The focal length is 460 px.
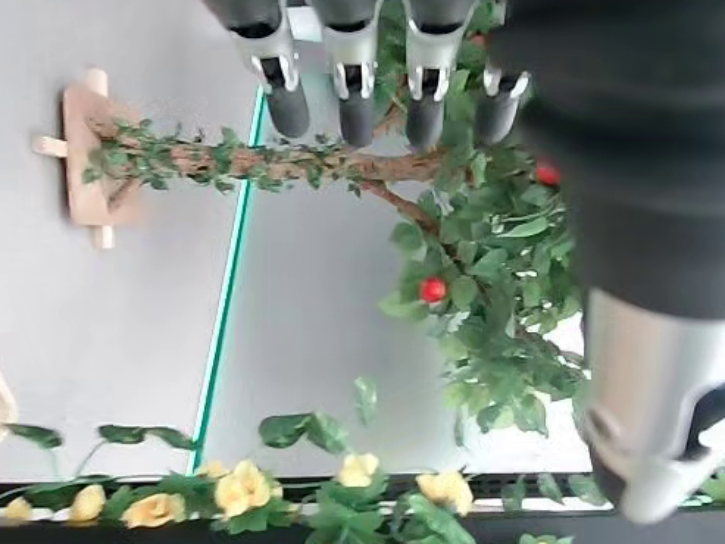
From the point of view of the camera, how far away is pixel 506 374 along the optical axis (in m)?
0.53

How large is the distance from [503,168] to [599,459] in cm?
58.8

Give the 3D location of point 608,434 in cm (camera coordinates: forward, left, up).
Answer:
(7.0, -3.9, -2.6)

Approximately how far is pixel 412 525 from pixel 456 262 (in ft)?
1.77

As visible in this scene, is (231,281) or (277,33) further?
(231,281)

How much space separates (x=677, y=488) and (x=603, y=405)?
0.72 inches

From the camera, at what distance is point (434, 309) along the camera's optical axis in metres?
0.63

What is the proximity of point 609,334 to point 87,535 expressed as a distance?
0.16 metres

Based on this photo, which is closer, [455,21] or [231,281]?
[455,21]

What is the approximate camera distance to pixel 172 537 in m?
0.14

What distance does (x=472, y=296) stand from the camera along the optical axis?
1.947ft

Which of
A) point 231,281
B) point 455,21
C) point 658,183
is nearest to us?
point 658,183

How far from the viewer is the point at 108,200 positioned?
2.738 ft

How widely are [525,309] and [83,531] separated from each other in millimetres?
503

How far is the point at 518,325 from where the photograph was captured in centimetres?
55.8

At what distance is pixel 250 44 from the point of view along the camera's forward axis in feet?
0.41

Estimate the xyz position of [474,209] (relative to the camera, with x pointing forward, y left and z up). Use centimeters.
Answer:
(64.9, -16.0, 8.9)

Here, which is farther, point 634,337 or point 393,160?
point 393,160

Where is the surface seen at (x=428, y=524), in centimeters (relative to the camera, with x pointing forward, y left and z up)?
(12.8, -1.9, -7.2)

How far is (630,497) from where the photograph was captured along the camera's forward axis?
0.242 feet

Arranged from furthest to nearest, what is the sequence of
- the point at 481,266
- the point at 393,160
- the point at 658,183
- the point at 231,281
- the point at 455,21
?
the point at 231,281 > the point at 393,160 > the point at 481,266 > the point at 455,21 > the point at 658,183

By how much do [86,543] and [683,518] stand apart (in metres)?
0.18

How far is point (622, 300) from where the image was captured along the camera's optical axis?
0.06 metres
